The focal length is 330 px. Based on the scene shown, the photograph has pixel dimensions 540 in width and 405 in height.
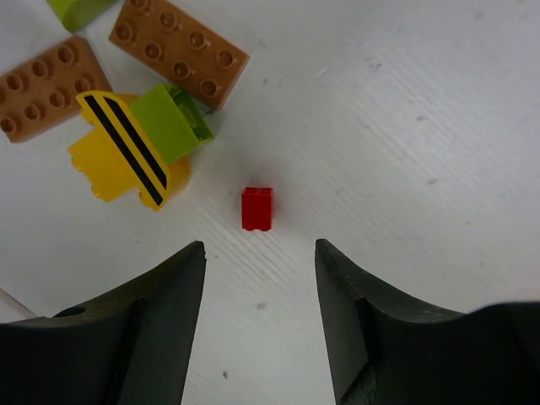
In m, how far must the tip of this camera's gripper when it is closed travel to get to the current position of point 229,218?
0.05

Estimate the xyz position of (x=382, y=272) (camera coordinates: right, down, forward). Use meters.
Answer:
(0.066, 0.040, 0.197)

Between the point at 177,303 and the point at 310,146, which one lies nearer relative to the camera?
the point at 177,303

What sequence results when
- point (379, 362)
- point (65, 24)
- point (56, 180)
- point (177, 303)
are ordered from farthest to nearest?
point (56, 180)
point (65, 24)
point (177, 303)
point (379, 362)

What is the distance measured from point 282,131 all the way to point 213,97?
0.129ft

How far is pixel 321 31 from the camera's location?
0.536ft

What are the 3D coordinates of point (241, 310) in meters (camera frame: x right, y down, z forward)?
(-0.019, 0.066, 0.211)

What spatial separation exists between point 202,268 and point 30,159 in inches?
5.24

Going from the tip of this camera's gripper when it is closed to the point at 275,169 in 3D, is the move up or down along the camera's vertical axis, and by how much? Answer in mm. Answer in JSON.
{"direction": "up", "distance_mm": 39}

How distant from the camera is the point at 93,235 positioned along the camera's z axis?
20.3 cm

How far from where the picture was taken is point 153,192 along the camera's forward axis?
16.0 cm

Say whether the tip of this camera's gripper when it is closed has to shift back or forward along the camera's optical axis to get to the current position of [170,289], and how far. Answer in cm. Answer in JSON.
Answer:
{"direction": "back", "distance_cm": 5.2}

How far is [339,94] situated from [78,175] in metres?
0.15

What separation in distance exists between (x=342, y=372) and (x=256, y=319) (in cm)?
12.6

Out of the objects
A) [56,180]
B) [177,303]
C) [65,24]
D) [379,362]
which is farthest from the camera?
[56,180]

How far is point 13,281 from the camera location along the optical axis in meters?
0.22

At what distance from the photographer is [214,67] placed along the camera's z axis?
0.531 feet

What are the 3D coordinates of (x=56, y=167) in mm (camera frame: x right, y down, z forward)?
(-126, -22, 192)

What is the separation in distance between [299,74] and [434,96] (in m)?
0.07

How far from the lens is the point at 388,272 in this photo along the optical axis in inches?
7.76

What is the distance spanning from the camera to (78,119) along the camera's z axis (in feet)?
0.60

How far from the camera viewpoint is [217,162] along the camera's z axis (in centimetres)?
18.5

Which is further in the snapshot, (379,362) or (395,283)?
(395,283)

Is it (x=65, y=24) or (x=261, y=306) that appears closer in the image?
(x=65, y=24)

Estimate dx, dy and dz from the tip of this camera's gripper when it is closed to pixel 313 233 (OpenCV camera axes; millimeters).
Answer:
(29, -3, 44)

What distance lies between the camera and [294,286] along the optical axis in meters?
0.20

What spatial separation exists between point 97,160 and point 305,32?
0.390 feet
